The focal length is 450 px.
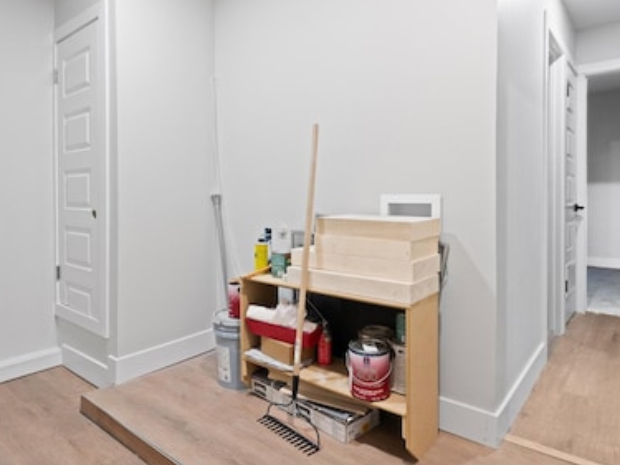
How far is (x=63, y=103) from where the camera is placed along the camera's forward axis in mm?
2786

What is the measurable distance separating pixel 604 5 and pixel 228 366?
3729mm

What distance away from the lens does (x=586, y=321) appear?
3.75 m

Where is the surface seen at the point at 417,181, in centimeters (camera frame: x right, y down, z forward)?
(49, -24, 210)

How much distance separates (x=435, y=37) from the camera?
6.49 feet

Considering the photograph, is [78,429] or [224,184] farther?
[224,184]

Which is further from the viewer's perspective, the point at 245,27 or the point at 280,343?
the point at 245,27

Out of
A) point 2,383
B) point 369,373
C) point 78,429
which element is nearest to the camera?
point 369,373

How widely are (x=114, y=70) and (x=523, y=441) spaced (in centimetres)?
269

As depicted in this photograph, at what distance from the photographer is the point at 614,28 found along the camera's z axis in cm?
373

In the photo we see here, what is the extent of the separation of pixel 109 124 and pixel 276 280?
1291 mm

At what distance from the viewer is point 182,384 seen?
2497 mm

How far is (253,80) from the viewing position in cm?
276

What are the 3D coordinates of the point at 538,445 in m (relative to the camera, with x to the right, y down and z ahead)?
(0.93, 0.87, 1.96)

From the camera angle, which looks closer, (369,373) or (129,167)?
(369,373)

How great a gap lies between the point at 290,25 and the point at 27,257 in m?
2.16

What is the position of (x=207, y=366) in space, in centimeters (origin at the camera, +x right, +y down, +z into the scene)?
(-62, 79, 275)

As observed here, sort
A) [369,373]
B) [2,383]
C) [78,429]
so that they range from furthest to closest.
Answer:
[2,383]
[78,429]
[369,373]

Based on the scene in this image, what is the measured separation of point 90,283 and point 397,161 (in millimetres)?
1899

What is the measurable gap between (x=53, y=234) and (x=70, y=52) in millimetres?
1163

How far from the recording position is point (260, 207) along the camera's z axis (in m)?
2.83

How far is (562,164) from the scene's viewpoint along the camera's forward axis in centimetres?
335

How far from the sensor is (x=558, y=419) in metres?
2.19
